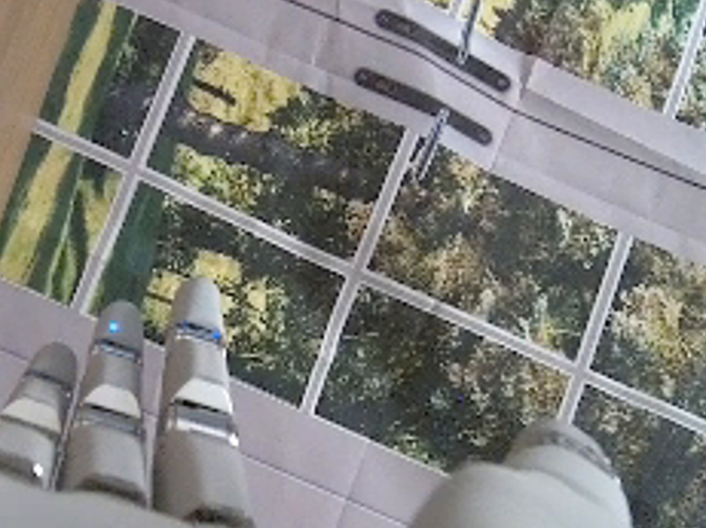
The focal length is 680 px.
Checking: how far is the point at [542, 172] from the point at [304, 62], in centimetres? approx. 21.8 centimetres
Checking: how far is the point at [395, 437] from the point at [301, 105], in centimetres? approx. 26.9 centimetres
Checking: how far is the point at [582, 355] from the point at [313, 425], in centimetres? approx. 22.9 centimetres
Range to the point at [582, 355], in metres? approx. 0.610 metres
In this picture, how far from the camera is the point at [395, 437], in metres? approx. 0.580 metres
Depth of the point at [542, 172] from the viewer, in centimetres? approx. 62.5 centimetres
